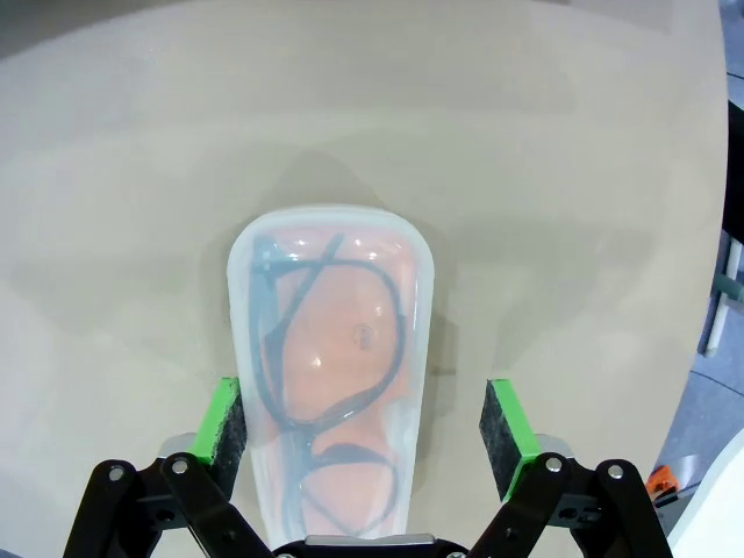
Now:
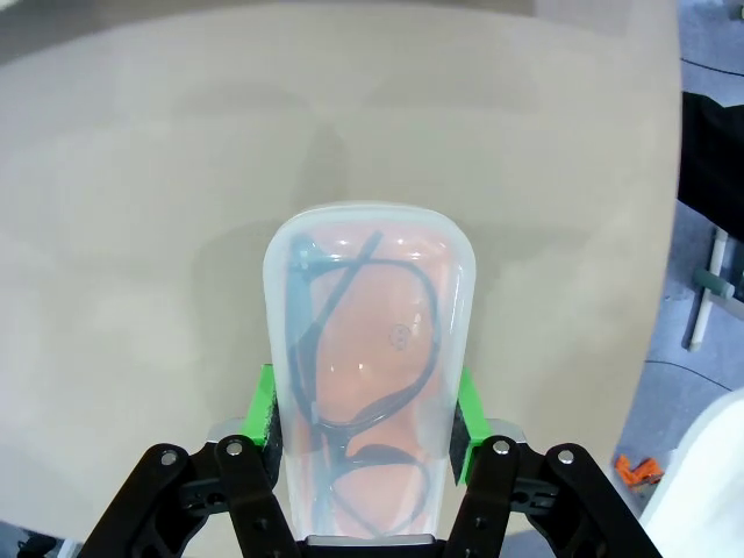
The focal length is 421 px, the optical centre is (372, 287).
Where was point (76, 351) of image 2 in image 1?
[53, 394]
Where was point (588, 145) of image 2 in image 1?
[631, 163]
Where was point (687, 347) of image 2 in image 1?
[703, 352]
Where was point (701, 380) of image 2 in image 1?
[716, 386]
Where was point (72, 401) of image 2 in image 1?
[55, 443]
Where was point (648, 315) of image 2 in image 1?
[685, 350]
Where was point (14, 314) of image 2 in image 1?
out of view
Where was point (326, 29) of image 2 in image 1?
[316, 24]
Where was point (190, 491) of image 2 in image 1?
on the gripper
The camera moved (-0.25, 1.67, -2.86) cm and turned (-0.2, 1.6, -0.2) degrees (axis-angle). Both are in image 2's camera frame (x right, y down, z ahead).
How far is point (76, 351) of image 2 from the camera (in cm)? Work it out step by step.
In image 1: (53, 394)
Lens distortion: too large to triangulate
Estimated depth ≈ 18.2 cm
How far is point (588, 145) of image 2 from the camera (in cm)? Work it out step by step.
In image 1: (631, 163)
Lens distortion: too large to triangulate
Estimated depth ≈ 17.0 cm
